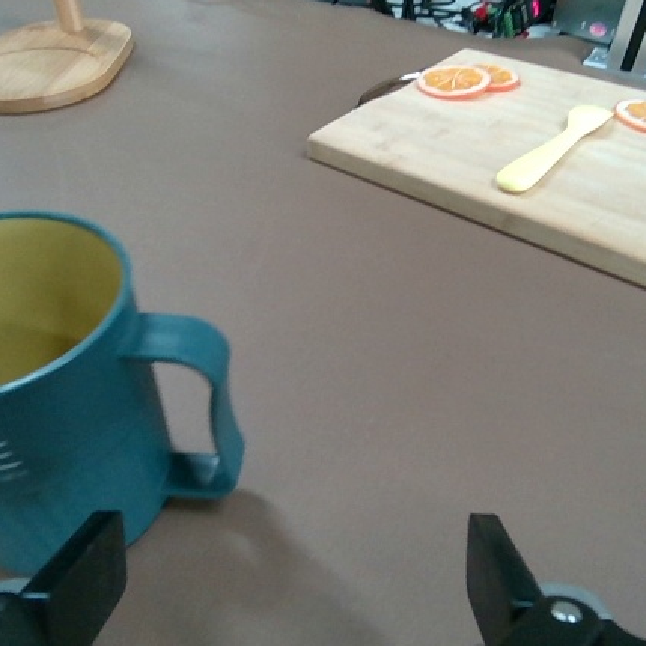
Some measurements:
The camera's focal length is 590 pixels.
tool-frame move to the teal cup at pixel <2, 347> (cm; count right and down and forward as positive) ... (-11.1, -5.0, 5.3)
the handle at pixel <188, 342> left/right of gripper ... left
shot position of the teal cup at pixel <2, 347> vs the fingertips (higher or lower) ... higher
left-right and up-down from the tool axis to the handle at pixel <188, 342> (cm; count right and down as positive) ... (-3.0, -5.8)
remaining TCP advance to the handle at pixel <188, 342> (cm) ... 0.5
